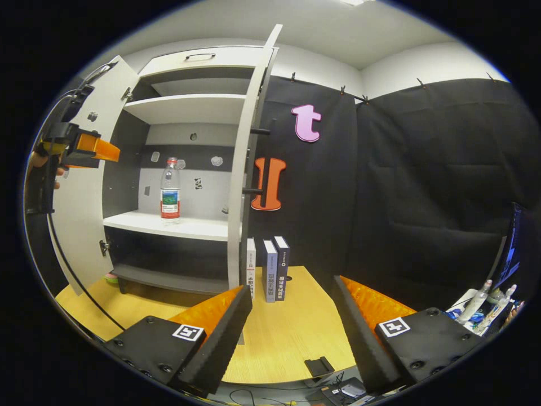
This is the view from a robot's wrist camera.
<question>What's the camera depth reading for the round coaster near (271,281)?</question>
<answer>no round coaster in this image</answer>
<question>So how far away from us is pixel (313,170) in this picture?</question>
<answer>about 36.7 in</answer>
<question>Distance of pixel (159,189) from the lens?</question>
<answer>about 24.9 in</answer>
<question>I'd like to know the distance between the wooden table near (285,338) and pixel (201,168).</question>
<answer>about 28.5 in</answer>
